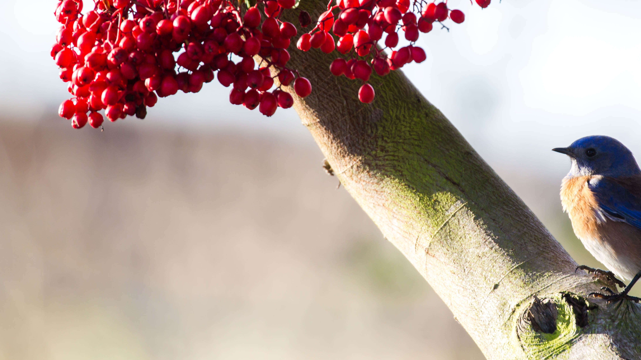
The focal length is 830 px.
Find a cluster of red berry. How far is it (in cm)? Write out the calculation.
Location: (153, 41)
Edge pixels: (54, 48), (288, 46)
Apparent size = √((288 - 54)² + (48 - 46)²) = 234 px
Actual size ≈ 12.8 cm
Distance from the camera = focal length × actual size / apparent size = 830 × 12.8 / 234 = 45.4 cm
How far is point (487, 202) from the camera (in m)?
0.58
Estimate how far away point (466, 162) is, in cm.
59.8
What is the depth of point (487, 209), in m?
0.58
